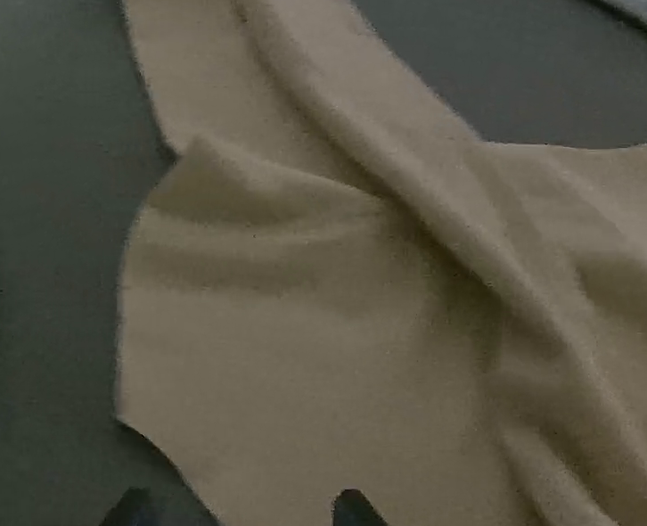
In the real scene, the spot at <438, 138> and the spot at <143, 482> are separated by 0.219 m, point to point.
In the real scene, the spot at <355, 338> and the spot at <395, 21> are separated by 0.239 m, point to point.
In the real scene, the spot at <112, 388> and the spot at <239, 466> are separated by 0.058 m, point to point.
The distance from the camera to the spot at <239, 466> comes out to 0.233 m.
